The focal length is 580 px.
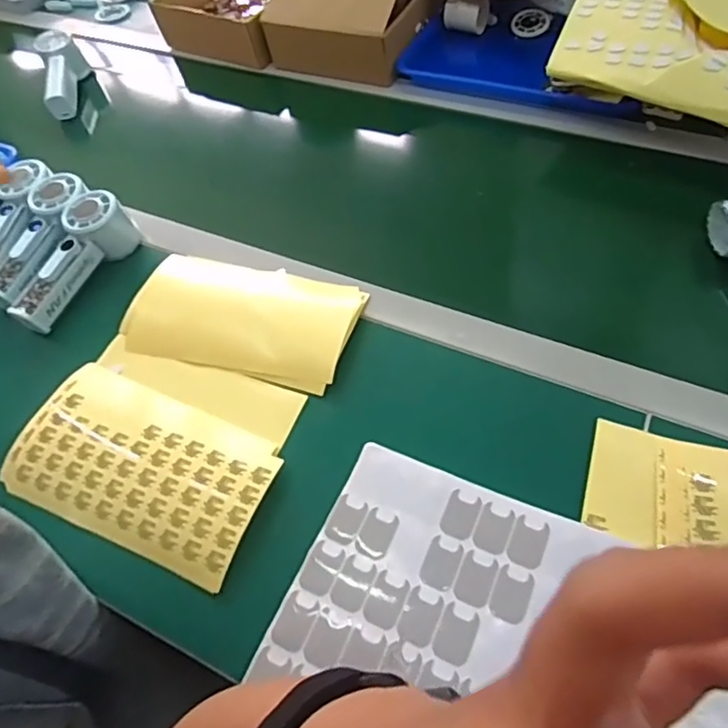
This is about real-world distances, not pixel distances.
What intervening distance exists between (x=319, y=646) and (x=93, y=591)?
184 mm

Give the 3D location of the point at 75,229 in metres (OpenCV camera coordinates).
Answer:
(-0.294, -0.144, 0.622)

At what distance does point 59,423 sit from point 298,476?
216 mm

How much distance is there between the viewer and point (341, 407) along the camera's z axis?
1.756 ft

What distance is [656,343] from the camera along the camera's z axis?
3.313ft

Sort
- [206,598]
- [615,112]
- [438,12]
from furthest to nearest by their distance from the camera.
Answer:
[438,12]
[615,112]
[206,598]

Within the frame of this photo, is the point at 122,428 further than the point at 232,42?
No

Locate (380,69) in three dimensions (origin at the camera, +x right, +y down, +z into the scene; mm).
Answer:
(24, -404, 744)

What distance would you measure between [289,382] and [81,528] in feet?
0.639

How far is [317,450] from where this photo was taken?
0.524 metres

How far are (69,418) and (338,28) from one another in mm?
563

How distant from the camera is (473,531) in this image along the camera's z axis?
44.5 cm

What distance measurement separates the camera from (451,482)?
18.26 inches

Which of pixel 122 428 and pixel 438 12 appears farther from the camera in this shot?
pixel 438 12

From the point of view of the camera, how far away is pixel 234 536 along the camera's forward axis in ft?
1.558

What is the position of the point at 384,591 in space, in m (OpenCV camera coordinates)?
(0.018, 0.158, 0.436)

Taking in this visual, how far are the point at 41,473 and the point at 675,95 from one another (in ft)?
2.283

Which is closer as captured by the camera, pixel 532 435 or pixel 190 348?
pixel 532 435

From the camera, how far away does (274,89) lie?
860mm

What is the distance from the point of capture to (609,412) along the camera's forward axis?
18.64 inches

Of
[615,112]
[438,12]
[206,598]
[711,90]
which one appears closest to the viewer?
[206,598]

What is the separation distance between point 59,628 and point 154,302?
0.967 ft

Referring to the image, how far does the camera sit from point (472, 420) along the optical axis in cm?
51.4
